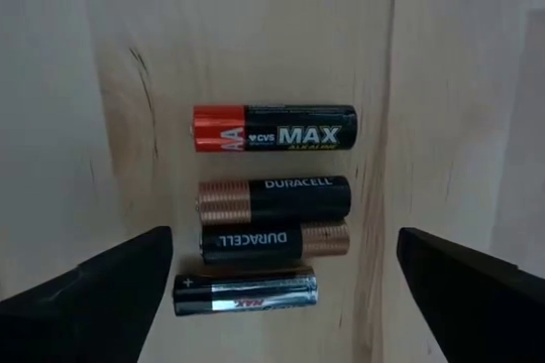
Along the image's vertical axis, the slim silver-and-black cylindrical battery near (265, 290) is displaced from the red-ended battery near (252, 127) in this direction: down.
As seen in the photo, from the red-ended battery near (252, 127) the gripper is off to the right.
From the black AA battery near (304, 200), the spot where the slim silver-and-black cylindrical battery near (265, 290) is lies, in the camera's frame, 1.2 cm left, 3.2 cm down and 0.8 cm forward.
